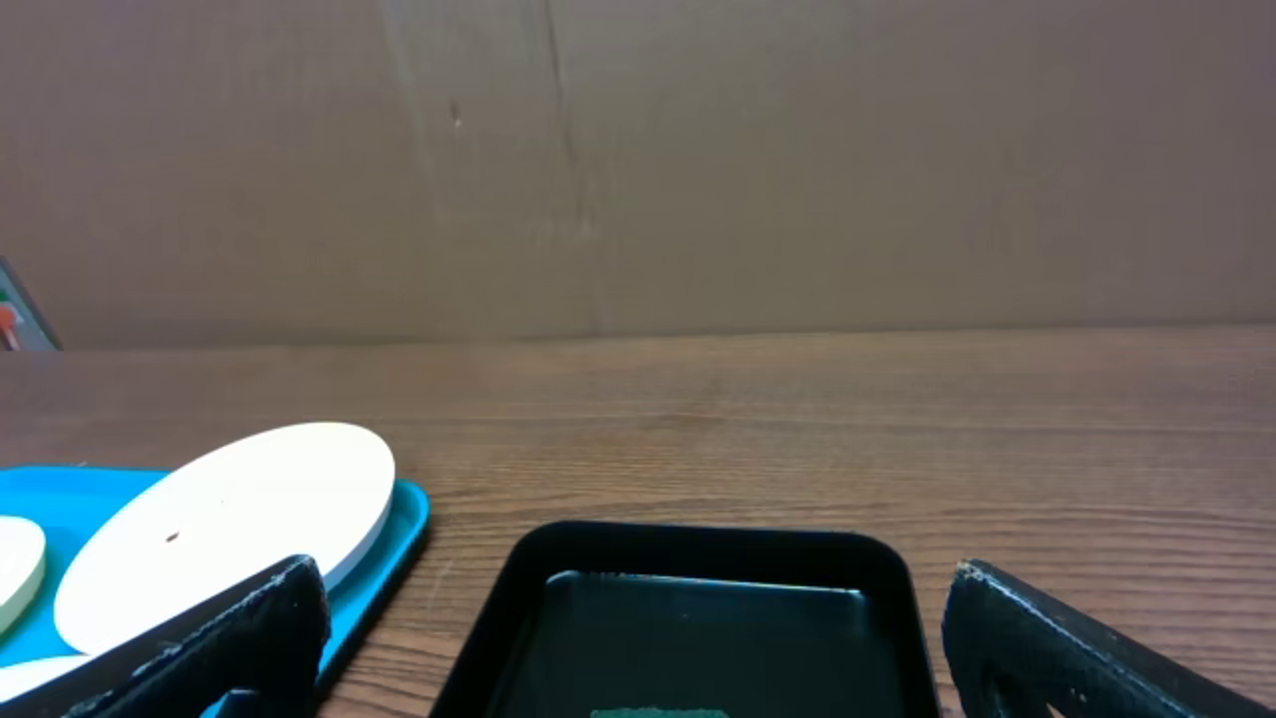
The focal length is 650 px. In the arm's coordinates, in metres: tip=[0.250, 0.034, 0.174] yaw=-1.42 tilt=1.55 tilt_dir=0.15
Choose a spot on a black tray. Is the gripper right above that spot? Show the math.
Black tray: at (696, 549)
Where the gripper would land: below the picture
Gap right in the picture: about 0.015 m
Gap up in the picture: about 0.184 m
Picture right, in the arm's axes = (cos(yaw), sin(yaw)) = (cos(-1.42), sin(-1.42)) = (0.150, -0.989)
Picture up, in the arm's axes = (-sin(yaw), cos(yaw)) = (0.989, 0.150)
Move = gap right * picture right + gap up * picture up = 0.015 * (0.150, -0.989) + 0.184 * (0.989, 0.150) = (0.184, 0.013) m
Target = tip + move = (0.250, 0.034) + (0.184, 0.013) = (0.434, 0.047) m
Distance to move = sqrt(0.184^2 + 0.013^2) = 0.184 m
Lined up (within 0.02 m)? 0.184 >= 0.02, so no
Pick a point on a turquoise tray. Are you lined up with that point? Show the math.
Turquoise tray: at (389, 539)
Where the gripper would land: below the picture
Gap right in the picture: about -0.167 m
Gap up in the picture: about 0.232 m
Picture right, in the arm's axes = (cos(yaw), sin(yaw)) = (cos(-1.42), sin(-1.42)) = (0.150, -0.989)
Picture up, in the arm's axes = (-sin(yaw), cos(yaw)) = (0.989, 0.150)
Move = gap right * picture right + gap up * picture up = -0.167 * (0.150, -0.989) + 0.232 * (0.989, 0.150) = (0.204, 0.200) m
Target = tip + move = (0.250, 0.034) + (0.204, 0.200) = (0.454, 0.234) m
Distance to move = sqrt(0.204^2 + 0.200^2) = 0.286 m
Lined up (within 0.02 m)? 0.286 >= 0.02, so no
